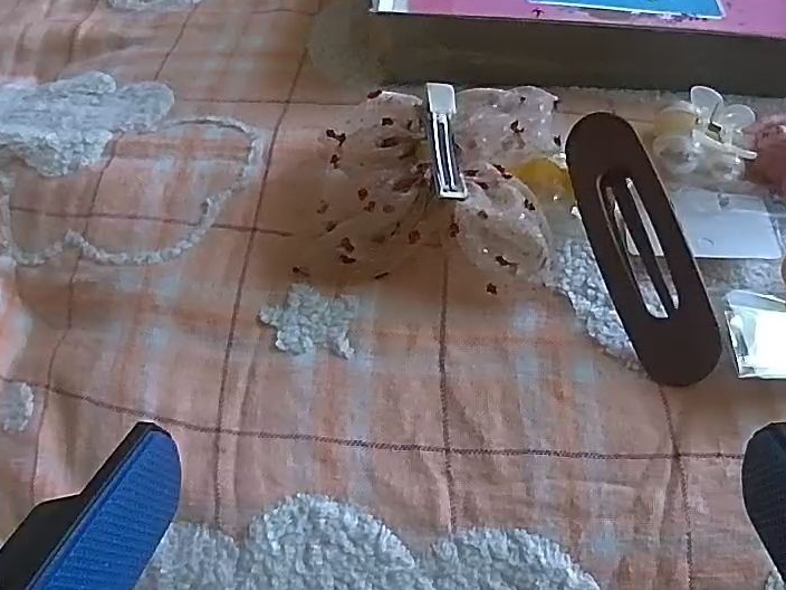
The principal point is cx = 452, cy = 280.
> Write the position of the long dark brown clip relative to the camera as x, y, z, in centimeters, using the axes x right, y down, z forward.
(6.3, -2.1, 25.5)
